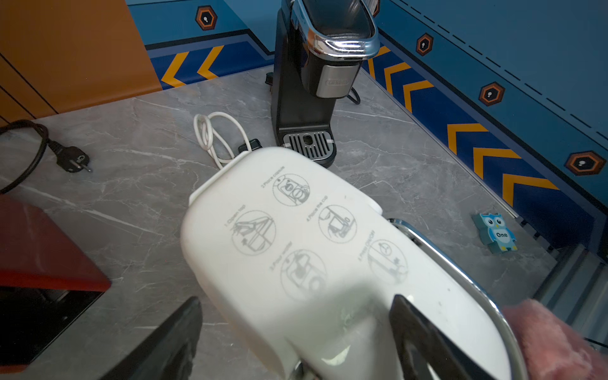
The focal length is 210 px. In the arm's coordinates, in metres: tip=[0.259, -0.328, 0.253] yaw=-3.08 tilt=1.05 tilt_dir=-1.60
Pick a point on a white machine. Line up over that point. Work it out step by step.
White machine: pixel (300, 262)
Going straight down, the gripper lands at: (297, 307)
Error right in the image: about 0.002 m
Error up in the image: about 0.019 m
Image right, in the arm's axes = (cos(yaw), sin(yaw)) = (cos(-3.08), sin(-3.08)) = (-0.998, -0.062)
Image up, in the arm's axes = (-sin(yaw), cos(yaw)) = (0.062, -0.998)
Move = error right * image right + error up * image up = 0.002 * (-0.998, -0.062) + 0.019 * (0.062, -0.998) = (-0.001, -0.019) m
New position = tip + move = (0.259, -0.328) + (-0.001, -0.019) = (0.258, -0.347) m
Distance to move = sqrt((-0.001)^2 + (-0.019)^2) = 0.019 m
Lined up to begin with (within 0.02 m)? 0.019 < 0.02, so yes
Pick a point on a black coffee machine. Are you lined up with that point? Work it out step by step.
Black coffee machine: pixel (326, 32)
Going straight down, the gripper lands at: (297, 307)
Error right in the image: about 0.033 m
Error up in the image: about 0.259 m
Image right, in the arm's axes = (cos(yaw), sin(yaw)) = (cos(-3.08), sin(-3.08)) = (-0.998, -0.062)
Image up, in the arm's axes = (-sin(yaw), cos(yaw)) = (0.062, -0.998)
Move = error right * image right + error up * image up = 0.033 * (-0.998, -0.062) + 0.259 * (0.062, -0.998) = (-0.017, -0.261) m
New position = tip + move = (0.259, -0.328) + (-0.017, -0.261) = (0.242, -0.589) m
Distance to move = sqrt((-0.017)^2 + (-0.261)^2) = 0.262 m
Lined up (within 0.02 m)? 0.262 >= 0.02, so no
